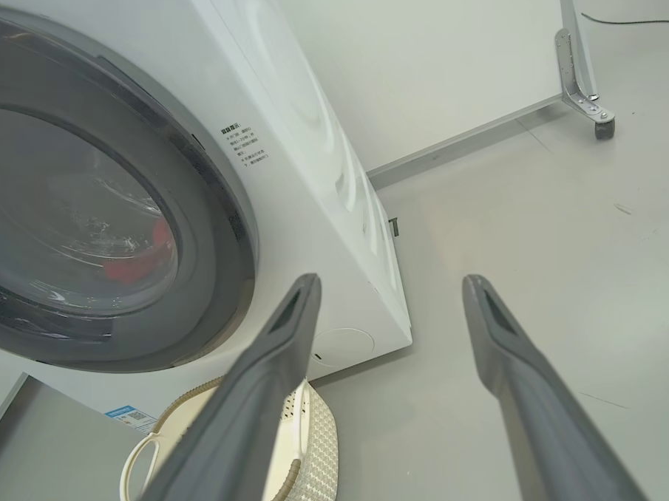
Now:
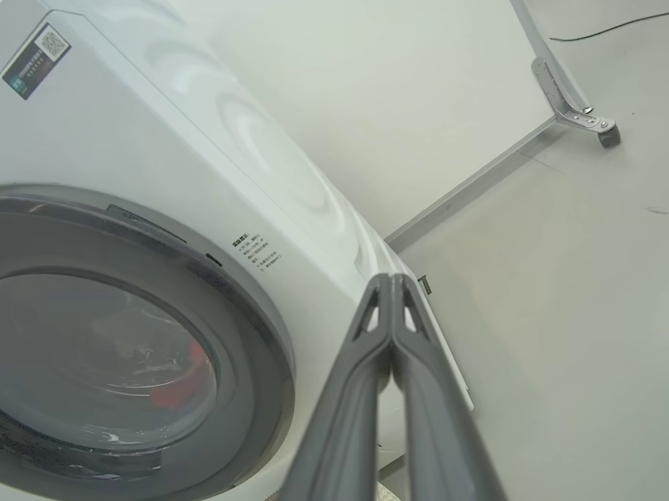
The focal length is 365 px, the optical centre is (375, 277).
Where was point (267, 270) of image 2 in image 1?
[250, 167]
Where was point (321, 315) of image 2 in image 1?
[294, 225]
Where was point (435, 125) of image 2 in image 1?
[447, 67]
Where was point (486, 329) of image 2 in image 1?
[441, 280]
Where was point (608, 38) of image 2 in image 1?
[635, 30]
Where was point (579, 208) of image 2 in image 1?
[556, 190]
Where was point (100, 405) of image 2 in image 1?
[51, 265]
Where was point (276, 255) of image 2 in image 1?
[263, 154]
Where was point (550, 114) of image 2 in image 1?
[557, 91]
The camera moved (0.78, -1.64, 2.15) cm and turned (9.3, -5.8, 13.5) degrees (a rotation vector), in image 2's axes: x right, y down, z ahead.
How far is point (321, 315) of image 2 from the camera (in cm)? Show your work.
Match in image 1: (294, 225)
Lens distortion: small
Corrected for the turn = (294, 225) rotated by (-9.3, 5.8, -13.5) degrees = (329, 300)
Parallax in y = 300 − 315 = -15 px
Pixels from centre = 300 − 277 = 23 px
Depth = (focal length × move down − pixels from centre × move ahead) / parallax = (365 × (-1.64) − 23 × 2.15) / (-15) = (-598.6 − 49.45) / (-15) = -648.05 / (-15) = 43.2 cm
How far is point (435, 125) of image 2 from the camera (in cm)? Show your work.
Match in image 1: (447, 67)
Lens distortion: small
Corrected for the turn = (447, 67) rotated by (-9.3, 5.8, -13.5) degrees = (437, 122)
Parallax in y = 122 − 125 = -3 px, too small to triangulate
Estimated depth ≈ 89.7 cm
